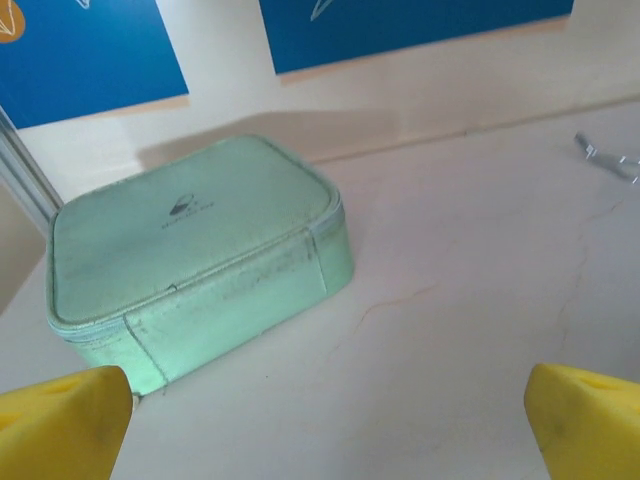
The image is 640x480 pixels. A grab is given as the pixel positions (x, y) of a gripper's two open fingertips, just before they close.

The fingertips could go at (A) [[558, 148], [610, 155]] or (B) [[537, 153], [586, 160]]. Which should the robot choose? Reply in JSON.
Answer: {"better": "A", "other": "misses"}

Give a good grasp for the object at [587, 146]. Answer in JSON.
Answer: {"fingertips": [[560, 145], [609, 156]]}

